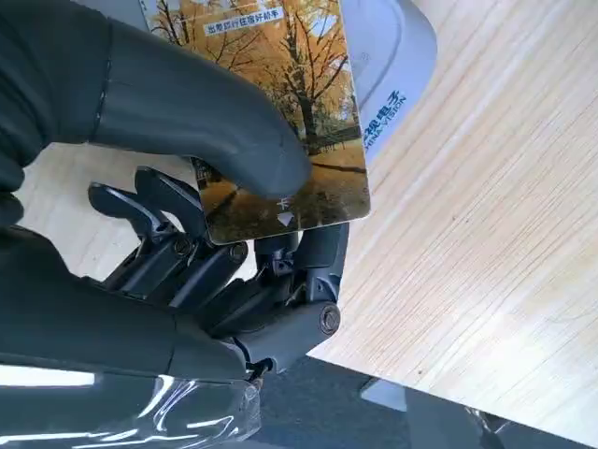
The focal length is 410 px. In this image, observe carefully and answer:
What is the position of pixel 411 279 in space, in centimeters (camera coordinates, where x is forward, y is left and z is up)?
(22.6, -6.3, -3.1)

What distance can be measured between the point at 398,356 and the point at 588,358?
0.177m

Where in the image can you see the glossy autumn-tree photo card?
[283,108]

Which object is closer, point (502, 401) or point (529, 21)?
point (529, 21)

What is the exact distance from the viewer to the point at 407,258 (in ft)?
0.707

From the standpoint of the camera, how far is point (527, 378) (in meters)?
0.318

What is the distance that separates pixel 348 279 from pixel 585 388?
0.928ft

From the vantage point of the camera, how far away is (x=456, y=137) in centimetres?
17.9

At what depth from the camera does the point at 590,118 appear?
0.189 meters

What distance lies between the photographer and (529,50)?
16.3 cm

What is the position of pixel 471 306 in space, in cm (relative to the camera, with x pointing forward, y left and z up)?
(25.2, -10.8, -5.1)

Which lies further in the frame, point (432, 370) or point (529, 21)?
point (432, 370)

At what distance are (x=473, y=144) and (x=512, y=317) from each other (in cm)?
14.5

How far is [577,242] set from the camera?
0.238 meters

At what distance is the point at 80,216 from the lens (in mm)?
176

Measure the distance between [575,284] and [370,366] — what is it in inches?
5.70

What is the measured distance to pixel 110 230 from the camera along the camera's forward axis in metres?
0.182

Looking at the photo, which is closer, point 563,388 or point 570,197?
point 570,197
